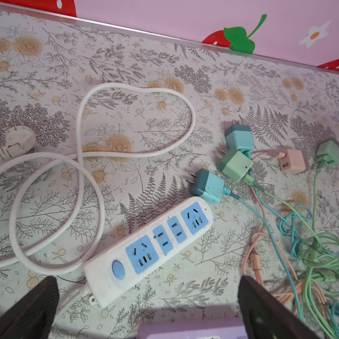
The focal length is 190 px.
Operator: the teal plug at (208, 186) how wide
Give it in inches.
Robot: 2.0in
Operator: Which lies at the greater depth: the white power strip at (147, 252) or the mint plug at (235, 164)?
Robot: the mint plug
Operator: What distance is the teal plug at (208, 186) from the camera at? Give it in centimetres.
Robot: 29.3cm
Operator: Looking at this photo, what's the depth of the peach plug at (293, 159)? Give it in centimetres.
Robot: 35.6cm
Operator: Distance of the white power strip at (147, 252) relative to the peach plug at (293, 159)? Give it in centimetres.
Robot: 31.9cm
